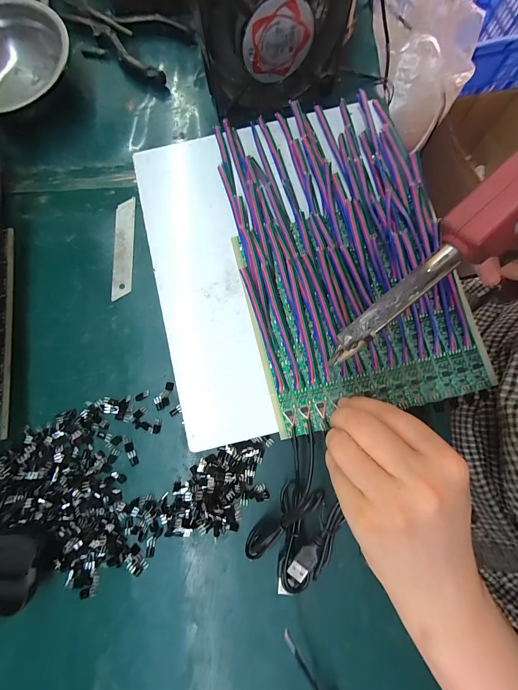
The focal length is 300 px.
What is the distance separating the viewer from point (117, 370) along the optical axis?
0.263 metres

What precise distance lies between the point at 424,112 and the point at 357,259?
487 mm

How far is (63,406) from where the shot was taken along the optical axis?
259 millimetres

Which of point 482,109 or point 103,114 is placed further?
point 482,109

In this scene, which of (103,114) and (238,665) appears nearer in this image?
(238,665)

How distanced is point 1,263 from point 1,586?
267 mm

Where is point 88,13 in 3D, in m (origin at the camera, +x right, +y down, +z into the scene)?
(-0.175, -0.340, 0.311)

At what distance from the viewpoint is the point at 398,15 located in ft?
1.672

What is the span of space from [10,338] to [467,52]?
91.5 centimetres

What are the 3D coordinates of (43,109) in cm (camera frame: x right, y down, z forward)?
(-21.9, -23.9, 30.7)

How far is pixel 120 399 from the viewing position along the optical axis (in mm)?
260

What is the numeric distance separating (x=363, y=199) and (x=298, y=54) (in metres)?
0.146

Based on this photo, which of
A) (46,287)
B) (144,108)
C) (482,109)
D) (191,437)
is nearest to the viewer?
(191,437)

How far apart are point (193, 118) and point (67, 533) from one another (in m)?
0.391

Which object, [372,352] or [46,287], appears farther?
[46,287]

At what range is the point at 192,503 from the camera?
242 mm

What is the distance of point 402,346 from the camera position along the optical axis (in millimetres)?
232

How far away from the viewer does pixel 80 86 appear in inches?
12.30

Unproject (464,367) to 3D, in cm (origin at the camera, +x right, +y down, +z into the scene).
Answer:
(15.5, 1.7, 22.8)

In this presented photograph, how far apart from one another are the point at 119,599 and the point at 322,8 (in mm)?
532

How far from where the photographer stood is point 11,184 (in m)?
0.292

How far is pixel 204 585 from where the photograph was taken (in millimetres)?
234

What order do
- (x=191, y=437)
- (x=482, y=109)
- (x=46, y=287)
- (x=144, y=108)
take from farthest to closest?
(x=482, y=109), (x=144, y=108), (x=46, y=287), (x=191, y=437)
